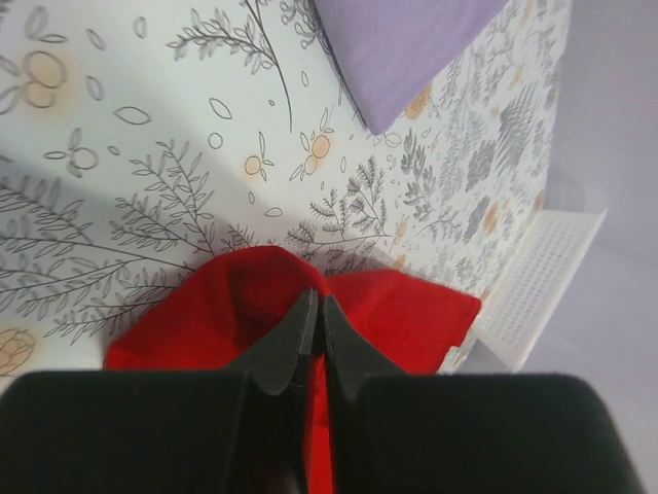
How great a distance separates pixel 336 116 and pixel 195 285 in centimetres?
10.1

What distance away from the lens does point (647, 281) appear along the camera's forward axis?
86.7 cm

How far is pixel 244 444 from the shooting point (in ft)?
0.112

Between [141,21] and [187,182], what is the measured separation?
52mm

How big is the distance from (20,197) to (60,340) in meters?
0.052

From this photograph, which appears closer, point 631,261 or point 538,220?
point 538,220

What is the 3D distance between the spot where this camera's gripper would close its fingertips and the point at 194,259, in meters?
0.054

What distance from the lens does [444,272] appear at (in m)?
0.460

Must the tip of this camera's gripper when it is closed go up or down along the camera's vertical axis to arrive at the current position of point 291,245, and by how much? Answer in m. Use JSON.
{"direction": "up", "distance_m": 0.021}

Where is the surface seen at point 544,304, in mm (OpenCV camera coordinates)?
(429, 102, 767)

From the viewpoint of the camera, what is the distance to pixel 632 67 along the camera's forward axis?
1.510ft

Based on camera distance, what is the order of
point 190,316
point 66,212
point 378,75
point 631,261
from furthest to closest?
point 631,261 → point 378,75 → point 190,316 → point 66,212

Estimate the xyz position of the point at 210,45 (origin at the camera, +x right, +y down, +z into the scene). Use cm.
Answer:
(-3.5, -6.6, 12.8)

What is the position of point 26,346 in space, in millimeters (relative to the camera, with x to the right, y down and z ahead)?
(-92, 30, 125)

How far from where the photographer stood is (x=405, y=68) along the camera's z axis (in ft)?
0.627

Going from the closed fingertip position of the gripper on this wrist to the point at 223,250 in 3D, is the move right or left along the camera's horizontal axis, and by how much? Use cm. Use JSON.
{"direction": "left", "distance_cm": 4.0}

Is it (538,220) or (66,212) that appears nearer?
(66,212)

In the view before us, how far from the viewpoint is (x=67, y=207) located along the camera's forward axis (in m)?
0.116

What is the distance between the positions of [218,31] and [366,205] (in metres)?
0.145

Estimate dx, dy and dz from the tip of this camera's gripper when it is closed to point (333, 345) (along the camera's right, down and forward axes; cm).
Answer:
(0.4, 0.4, -5.7)

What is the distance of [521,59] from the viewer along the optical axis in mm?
353

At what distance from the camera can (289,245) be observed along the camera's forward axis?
0.209m

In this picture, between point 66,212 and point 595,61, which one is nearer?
point 66,212

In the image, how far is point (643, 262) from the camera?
86.8cm

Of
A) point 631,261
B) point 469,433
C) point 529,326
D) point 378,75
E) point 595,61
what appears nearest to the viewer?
point 469,433

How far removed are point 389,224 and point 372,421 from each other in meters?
0.264

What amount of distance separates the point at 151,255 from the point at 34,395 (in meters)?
0.121
